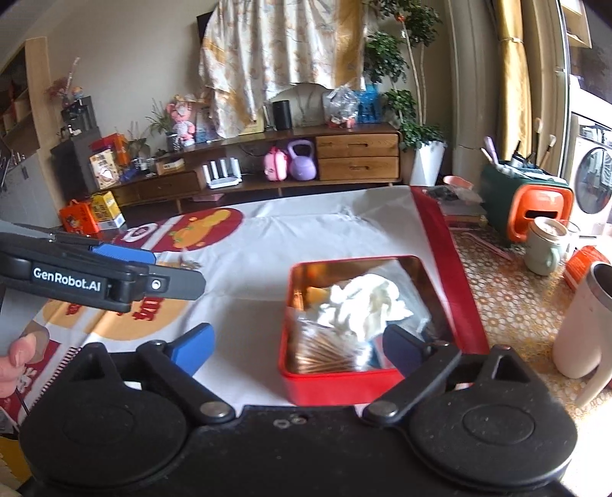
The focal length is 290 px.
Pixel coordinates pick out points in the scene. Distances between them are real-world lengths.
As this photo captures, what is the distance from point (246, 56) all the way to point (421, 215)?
5.411ft

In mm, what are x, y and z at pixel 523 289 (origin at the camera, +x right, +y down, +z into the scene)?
(351, 47, 347)

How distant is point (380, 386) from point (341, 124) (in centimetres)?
164.1

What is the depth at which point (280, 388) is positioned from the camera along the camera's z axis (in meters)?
0.288

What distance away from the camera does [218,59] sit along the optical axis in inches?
56.92

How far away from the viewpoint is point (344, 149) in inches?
60.94

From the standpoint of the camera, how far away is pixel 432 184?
5.323 ft

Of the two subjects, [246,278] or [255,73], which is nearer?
[246,278]

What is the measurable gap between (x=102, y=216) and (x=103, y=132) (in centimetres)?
80.8

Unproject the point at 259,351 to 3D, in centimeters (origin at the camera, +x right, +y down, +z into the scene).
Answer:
(-5.0, 11.1, 33.4)

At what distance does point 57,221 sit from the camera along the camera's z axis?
211.1 centimetres

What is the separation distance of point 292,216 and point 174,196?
1.558 meters

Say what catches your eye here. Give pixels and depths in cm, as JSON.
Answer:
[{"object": "red tin", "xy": [344, 386], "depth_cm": 23.6}]

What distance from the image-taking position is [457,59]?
1.123 meters

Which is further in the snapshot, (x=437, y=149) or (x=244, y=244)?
(x=437, y=149)

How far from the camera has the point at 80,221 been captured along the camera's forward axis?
1907mm

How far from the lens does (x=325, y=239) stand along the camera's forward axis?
1.747ft

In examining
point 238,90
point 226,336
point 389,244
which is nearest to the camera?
point 226,336
